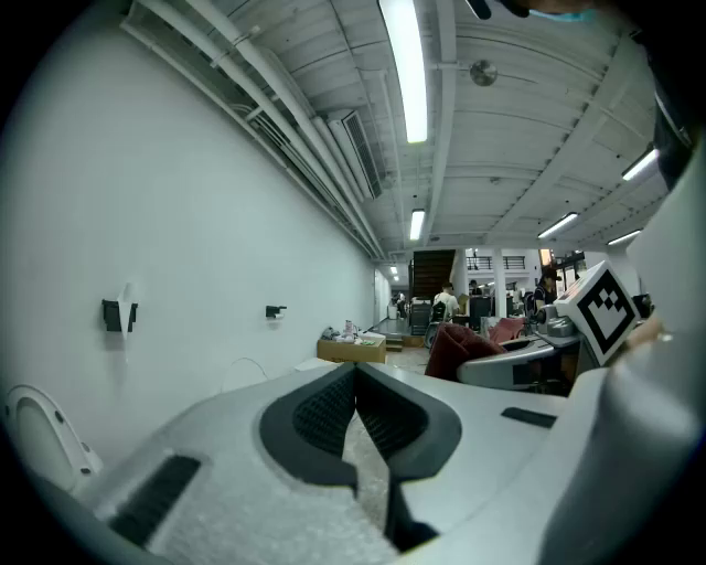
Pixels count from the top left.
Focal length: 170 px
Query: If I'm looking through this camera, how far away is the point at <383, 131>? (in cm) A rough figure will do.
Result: 142 centimeters.
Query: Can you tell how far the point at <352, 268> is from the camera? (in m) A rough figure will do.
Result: 3.49 meters.
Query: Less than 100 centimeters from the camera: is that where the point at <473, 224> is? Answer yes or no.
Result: No.
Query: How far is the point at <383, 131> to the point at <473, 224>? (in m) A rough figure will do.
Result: 3.09 meters.
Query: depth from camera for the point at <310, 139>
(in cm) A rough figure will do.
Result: 115 centimeters.
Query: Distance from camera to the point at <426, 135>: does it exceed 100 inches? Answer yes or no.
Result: No.
